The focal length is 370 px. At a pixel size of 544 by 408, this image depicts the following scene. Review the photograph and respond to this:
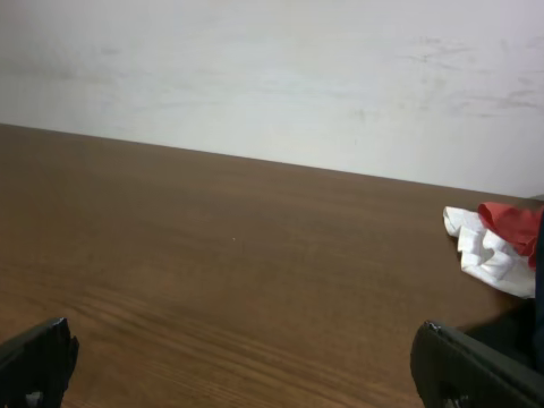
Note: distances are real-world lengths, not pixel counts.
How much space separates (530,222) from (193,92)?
536mm

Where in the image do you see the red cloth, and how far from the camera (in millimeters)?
(512, 224), 473 millimeters

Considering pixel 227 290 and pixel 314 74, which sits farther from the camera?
pixel 314 74

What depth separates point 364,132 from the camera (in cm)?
59.3

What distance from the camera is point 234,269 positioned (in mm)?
391

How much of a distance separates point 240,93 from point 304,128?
12.3cm

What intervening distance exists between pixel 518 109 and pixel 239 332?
47.9 cm

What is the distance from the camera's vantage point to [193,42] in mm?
602

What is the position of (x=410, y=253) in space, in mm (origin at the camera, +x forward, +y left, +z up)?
(431, -157, -56)

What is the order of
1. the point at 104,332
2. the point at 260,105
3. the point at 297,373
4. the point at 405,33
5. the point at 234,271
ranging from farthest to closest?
the point at 260,105, the point at 405,33, the point at 234,271, the point at 104,332, the point at 297,373

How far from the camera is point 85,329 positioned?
308 millimetres

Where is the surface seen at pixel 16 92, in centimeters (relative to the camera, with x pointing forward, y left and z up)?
(76.3, 56.5, 24.7)

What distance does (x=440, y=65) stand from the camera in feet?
1.710

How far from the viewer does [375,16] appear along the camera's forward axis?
1.690 ft

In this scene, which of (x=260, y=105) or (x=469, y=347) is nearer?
(x=469, y=347)

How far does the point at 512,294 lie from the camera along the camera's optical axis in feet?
1.232

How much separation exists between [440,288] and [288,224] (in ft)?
0.604

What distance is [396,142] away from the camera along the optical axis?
0.586 m

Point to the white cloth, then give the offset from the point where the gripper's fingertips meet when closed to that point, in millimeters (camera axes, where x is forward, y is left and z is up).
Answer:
(483, 255), offset (319, -235, -21)
